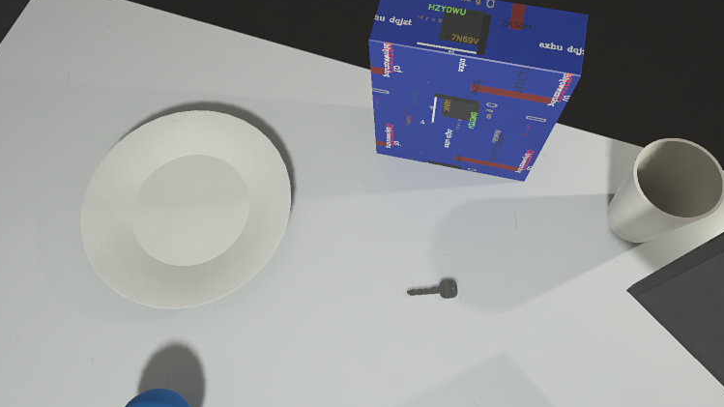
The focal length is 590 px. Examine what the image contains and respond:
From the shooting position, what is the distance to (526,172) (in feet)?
2.028

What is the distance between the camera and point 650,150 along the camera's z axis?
539 millimetres

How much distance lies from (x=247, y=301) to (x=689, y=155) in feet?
1.490

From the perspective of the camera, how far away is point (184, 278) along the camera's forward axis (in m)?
0.614

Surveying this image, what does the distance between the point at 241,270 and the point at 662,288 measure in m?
0.392

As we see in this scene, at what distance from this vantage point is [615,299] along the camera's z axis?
59.2cm

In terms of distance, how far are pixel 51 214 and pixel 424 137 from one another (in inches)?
16.54

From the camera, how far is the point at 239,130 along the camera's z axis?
663 mm

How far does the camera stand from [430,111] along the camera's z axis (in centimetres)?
54.6

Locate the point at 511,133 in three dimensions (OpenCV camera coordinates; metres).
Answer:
(0.141, -0.066, 0.549)

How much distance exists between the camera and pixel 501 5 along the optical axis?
46.9cm

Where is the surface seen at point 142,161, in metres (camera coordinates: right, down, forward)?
(-0.247, -0.047, 0.663)

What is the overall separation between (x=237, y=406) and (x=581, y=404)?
13.03 inches

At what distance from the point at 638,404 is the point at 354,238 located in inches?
12.61

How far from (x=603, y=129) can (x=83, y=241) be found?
1.159m

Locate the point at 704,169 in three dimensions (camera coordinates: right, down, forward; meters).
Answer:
(0.318, -0.032, 0.538)

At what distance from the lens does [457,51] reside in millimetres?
456

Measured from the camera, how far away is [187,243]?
2.076ft
